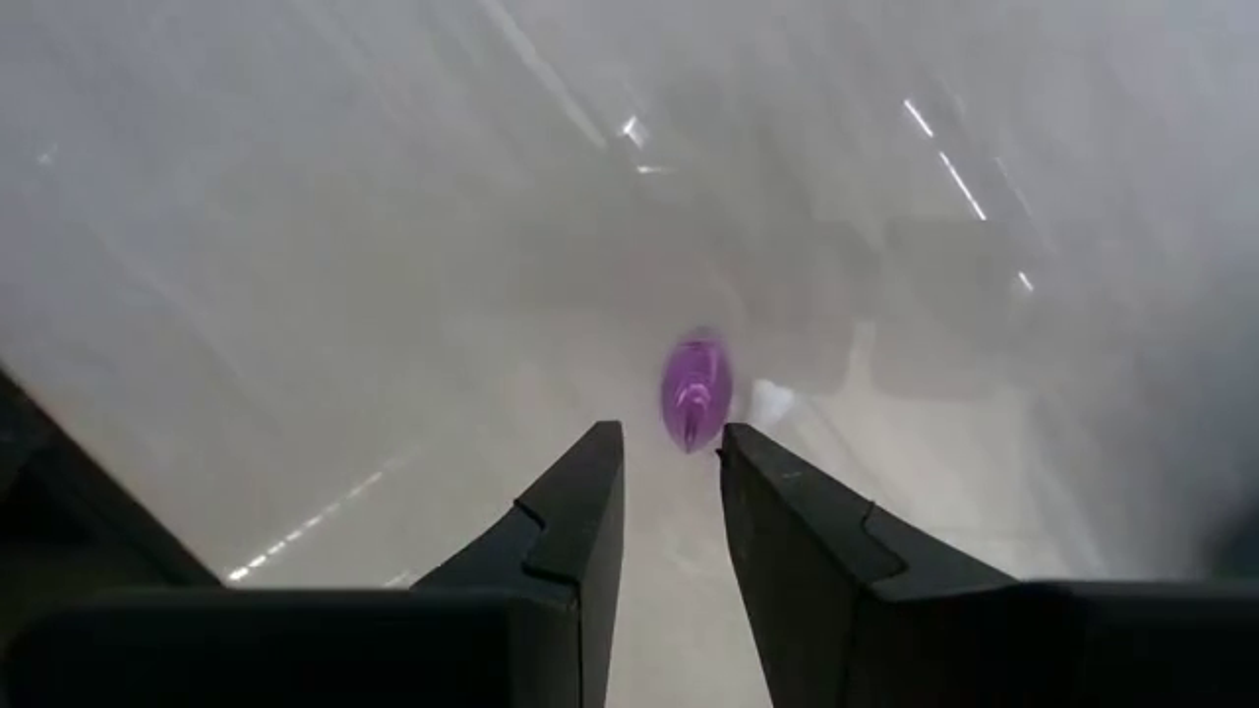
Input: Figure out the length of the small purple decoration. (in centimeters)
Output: Around 2.5 cm, longest side.
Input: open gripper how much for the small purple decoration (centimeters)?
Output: Roughly 1.5 cm.
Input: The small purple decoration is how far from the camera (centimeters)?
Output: 13.5 cm.
